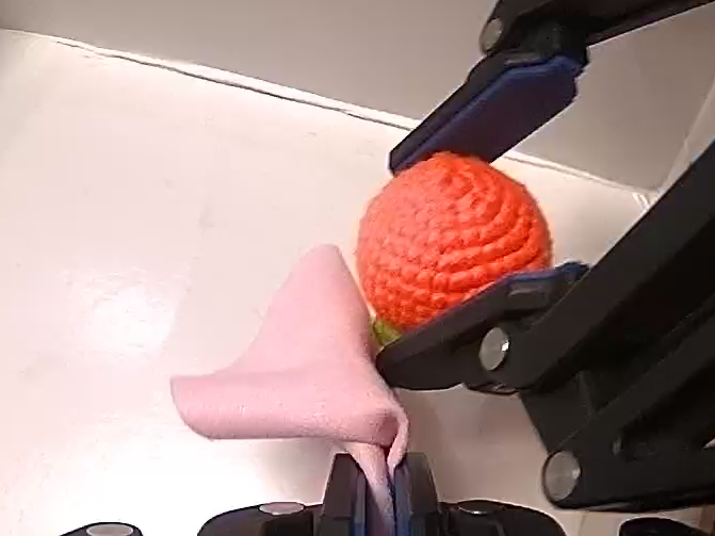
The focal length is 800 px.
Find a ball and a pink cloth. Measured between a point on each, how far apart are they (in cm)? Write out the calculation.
Ball: at (452, 224), depth ≈ 17.1 cm
Pink cloth: at (305, 378), depth ≈ 16.7 cm
Gap across the image ≈ 4.5 cm
Depth gap = 17.1 - 16.7 = 0.4 cm
Distance = √(gap across the image² + depth gap²) = √(4.5² + 0.4²) = 4.5 cm
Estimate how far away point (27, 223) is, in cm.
25.5
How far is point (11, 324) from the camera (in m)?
0.239
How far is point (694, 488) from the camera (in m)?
0.092
